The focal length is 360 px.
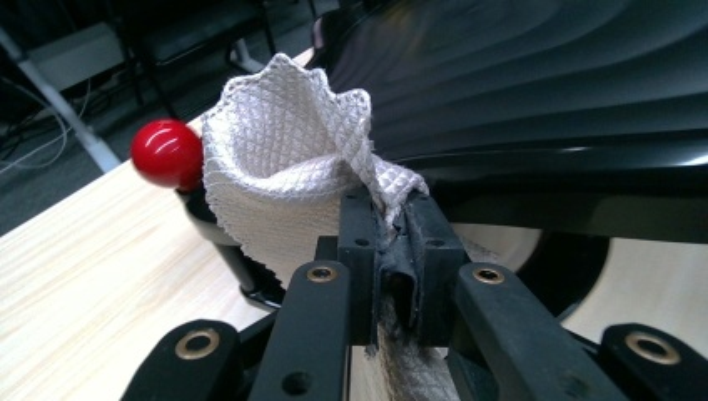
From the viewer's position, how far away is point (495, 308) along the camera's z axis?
0.062 metres

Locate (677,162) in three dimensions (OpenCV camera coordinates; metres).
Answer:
(0.080, -0.009, 0.089)

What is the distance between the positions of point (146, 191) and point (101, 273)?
0.091 meters

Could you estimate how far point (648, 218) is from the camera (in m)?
0.096

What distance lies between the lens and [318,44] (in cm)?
28.5

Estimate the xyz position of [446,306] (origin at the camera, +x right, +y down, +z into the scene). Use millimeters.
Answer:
(20, 23, 78)

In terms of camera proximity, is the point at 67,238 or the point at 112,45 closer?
the point at 67,238

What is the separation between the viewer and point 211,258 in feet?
0.969

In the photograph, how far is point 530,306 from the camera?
6.3 centimetres

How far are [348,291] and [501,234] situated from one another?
0.243 m

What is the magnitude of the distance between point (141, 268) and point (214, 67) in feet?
5.733

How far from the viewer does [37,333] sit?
26.8 cm

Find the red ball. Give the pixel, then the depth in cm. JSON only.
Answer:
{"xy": [166, 152], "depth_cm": 15.9}

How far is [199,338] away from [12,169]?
1914 millimetres

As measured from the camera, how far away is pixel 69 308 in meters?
0.279

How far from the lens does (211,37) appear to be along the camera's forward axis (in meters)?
1.102

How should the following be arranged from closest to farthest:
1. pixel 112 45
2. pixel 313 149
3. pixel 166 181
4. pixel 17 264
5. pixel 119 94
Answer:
pixel 313 149 < pixel 166 181 < pixel 17 264 < pixel 112 45 < pixel 119 94

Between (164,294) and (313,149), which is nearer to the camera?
(313,149)
